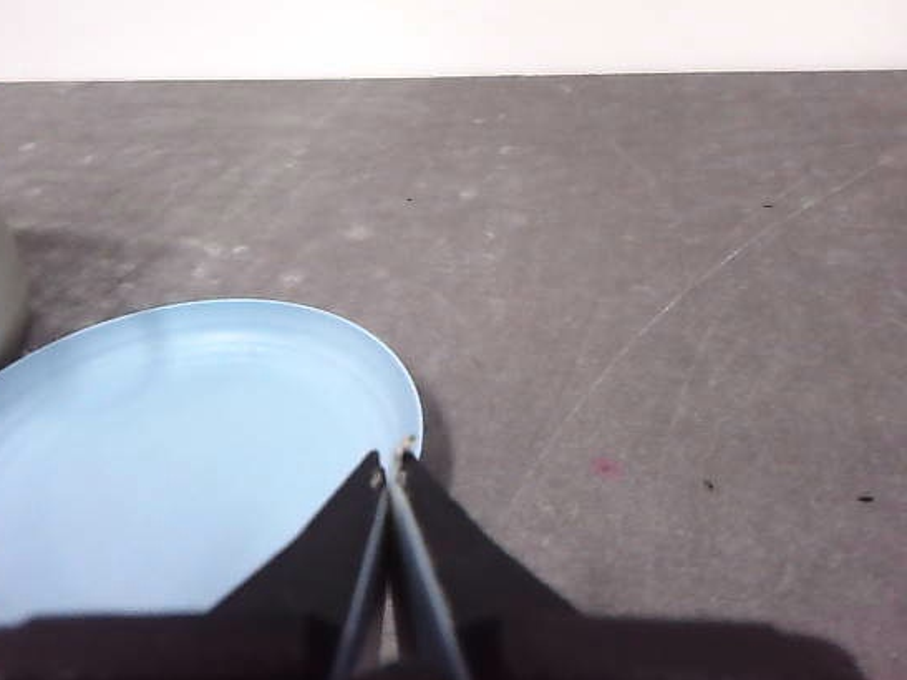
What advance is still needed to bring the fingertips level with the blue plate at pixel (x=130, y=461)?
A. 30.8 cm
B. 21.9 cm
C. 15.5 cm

C

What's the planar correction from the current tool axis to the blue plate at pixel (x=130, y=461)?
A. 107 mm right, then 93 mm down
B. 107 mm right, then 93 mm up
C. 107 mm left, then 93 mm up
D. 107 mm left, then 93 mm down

D

